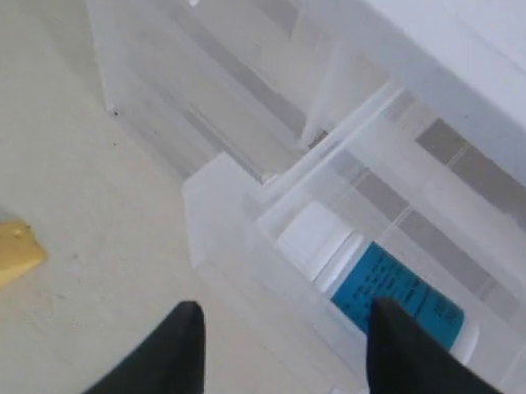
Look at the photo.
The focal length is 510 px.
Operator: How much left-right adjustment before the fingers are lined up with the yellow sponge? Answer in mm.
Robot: 178 mm to the left
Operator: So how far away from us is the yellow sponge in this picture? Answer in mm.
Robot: 321 mm
